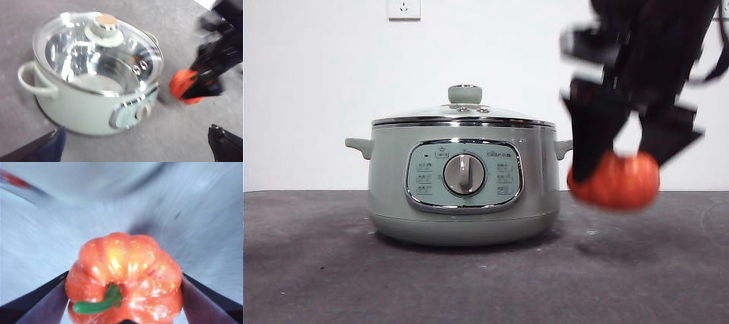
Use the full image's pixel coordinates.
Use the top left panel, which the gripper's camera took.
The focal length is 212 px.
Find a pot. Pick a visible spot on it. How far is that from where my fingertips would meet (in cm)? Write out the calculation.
Where the fingertips would meet: at (138, 132), depth ~ 13.3 cm
Pot: at (94, 99), depth ~ 33.4 cm
Forward = object depth - fingertip depth = 33.4 - 13.3 = 20.1 cm
Right of the fingertips ~ -6.8 cm
Down from the fingertips ~ -1.2 cm
Straight-line distance = sqrt(forward**2 + right**2 + down**2) = sqrt(20.1**2 + (-6.8)**2 + (-1.2)**2) = 21.3 cm
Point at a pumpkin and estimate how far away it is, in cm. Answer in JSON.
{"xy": [186, 86], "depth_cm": 46.2}
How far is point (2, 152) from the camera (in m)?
0.37
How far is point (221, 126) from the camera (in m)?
0.54
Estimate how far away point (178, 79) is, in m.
0.47
